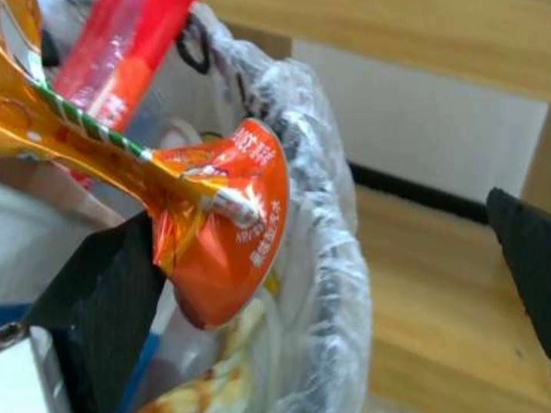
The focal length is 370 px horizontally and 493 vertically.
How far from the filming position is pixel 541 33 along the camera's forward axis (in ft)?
1.156

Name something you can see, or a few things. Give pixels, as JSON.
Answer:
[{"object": "orange wrapper", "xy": [223, 235]}]

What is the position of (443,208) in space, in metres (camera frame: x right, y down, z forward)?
(0.397, 0.003, 0.847)

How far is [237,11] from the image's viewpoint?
0.455 meters

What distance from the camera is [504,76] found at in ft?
1.231

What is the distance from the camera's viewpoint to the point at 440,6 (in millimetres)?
378

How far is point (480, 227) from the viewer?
0.799 meters

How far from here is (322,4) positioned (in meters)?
0.419

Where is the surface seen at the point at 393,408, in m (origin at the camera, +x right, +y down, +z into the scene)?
(0.179, 0.230, 0.550)

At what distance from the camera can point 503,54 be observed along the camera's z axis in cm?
36.9

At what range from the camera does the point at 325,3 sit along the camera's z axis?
41.8cm

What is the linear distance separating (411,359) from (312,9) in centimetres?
38.6
